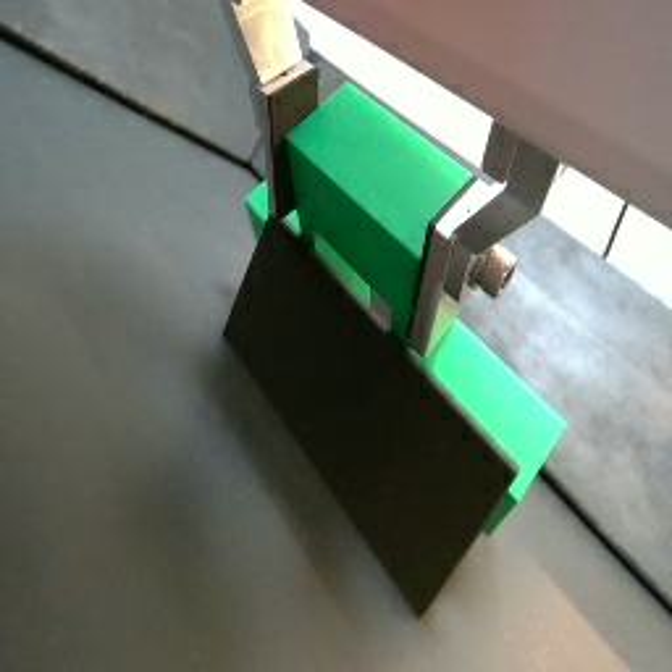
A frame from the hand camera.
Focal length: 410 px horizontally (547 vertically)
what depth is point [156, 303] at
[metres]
0.172 metres or so.
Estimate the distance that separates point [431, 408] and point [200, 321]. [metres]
Looks like 0.106 metres.
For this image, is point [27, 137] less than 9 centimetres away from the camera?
no
